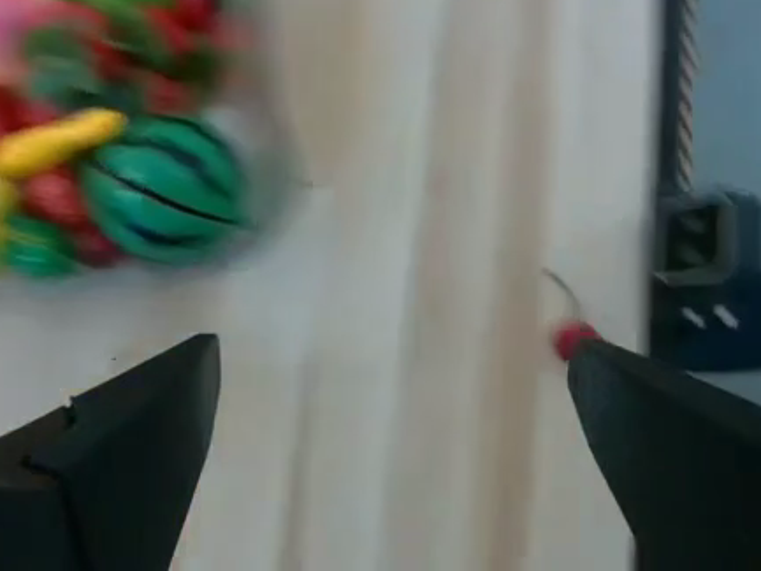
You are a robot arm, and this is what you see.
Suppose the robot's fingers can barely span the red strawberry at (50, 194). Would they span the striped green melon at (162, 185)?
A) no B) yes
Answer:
A
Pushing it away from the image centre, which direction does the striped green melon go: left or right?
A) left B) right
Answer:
A
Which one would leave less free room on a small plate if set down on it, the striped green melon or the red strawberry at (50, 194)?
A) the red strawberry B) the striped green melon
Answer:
B
